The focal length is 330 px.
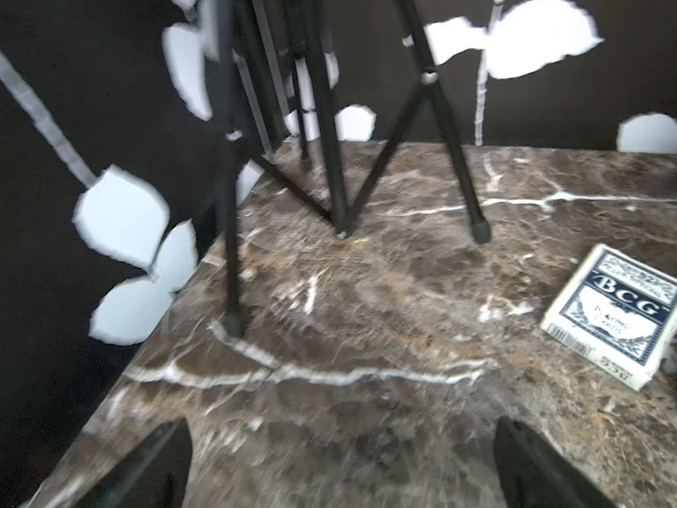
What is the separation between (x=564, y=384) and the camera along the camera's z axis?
0.742 ft

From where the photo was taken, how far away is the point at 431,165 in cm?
40.5

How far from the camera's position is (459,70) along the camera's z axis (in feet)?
1.294

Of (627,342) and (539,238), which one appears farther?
(539,238)

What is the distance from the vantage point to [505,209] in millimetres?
341

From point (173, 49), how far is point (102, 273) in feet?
0.726

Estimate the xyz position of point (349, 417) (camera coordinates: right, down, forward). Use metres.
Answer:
(0.008, 0.106, 0.234)

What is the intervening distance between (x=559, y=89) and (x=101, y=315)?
52.7 centimetres

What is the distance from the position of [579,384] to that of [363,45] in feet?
1.298

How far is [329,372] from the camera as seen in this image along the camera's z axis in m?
0.258

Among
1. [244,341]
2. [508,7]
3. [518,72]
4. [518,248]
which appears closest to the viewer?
[244,341]

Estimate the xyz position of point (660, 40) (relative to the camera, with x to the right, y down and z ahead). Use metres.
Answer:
(0.328, -0.203, 0.327)

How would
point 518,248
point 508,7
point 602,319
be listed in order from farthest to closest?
point 508,7, point 518,248, point 602,319

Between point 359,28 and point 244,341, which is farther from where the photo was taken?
point 359,28

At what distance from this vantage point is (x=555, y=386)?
0.743 feet

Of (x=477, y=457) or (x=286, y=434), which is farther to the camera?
(x=286, y=434)

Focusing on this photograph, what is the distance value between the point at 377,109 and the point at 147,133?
27.9 centimetres

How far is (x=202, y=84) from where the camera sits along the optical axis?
0.387 metres

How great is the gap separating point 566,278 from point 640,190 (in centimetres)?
14.7

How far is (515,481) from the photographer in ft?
0.284

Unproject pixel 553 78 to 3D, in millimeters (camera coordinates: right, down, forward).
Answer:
(247, -188, 373)

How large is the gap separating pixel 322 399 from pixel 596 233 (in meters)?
0.284

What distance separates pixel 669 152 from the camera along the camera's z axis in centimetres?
38.5
